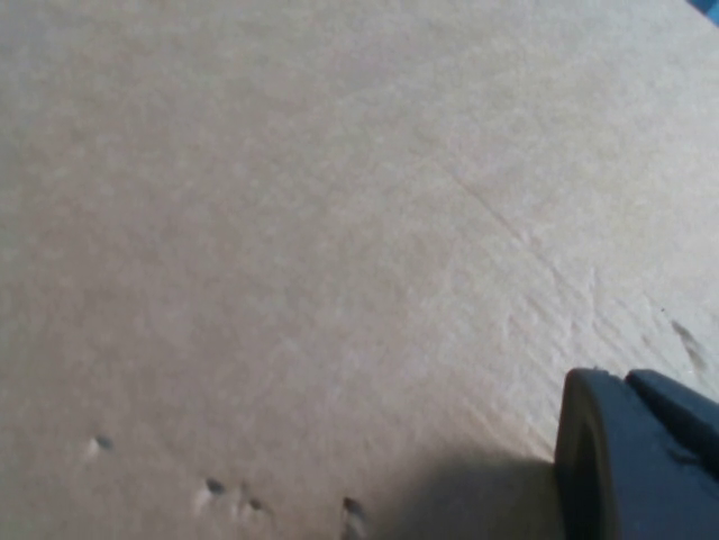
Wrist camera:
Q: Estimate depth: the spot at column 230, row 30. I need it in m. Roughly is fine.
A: 0.16 m from the camera.
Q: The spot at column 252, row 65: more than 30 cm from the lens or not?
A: no
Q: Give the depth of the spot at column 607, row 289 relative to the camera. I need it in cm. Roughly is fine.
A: Looks like 15 cm.
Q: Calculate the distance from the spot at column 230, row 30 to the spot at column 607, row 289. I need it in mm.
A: That's roughly 102 mm.
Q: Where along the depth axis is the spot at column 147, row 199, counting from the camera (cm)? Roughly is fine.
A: That's 12 cm.
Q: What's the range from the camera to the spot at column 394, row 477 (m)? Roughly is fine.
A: Close to 0.11 m.
